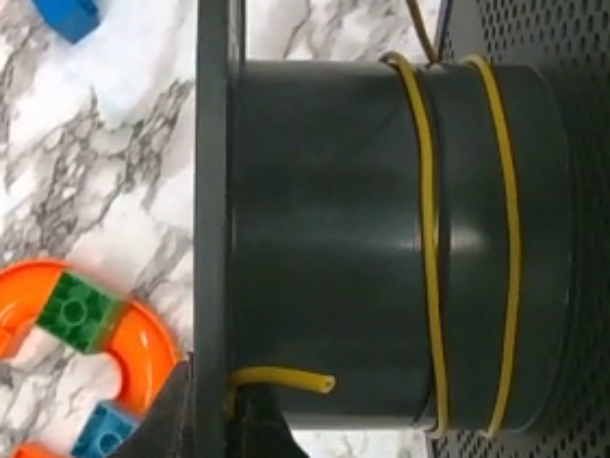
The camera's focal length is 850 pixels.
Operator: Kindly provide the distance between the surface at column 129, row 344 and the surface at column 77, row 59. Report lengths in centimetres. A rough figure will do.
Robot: 16 cm
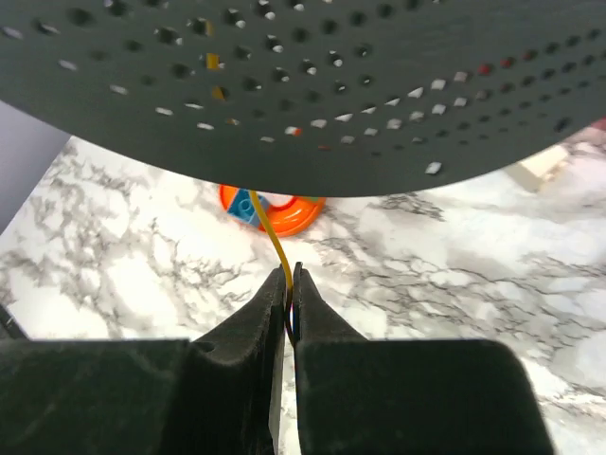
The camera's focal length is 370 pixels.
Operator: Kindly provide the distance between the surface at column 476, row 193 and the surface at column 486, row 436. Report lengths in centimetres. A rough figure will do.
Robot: 35 cm
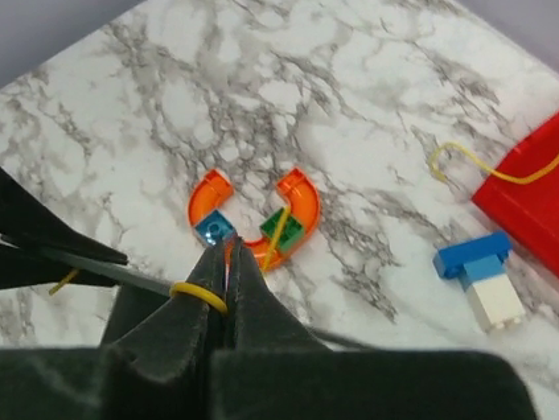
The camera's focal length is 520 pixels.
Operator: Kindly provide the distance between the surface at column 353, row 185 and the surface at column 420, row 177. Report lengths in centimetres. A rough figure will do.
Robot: 7 cm
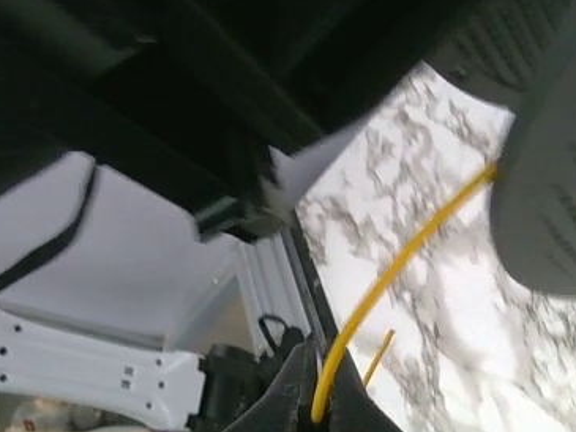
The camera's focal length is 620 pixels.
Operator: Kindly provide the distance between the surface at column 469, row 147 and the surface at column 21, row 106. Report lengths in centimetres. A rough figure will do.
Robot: 52 cm
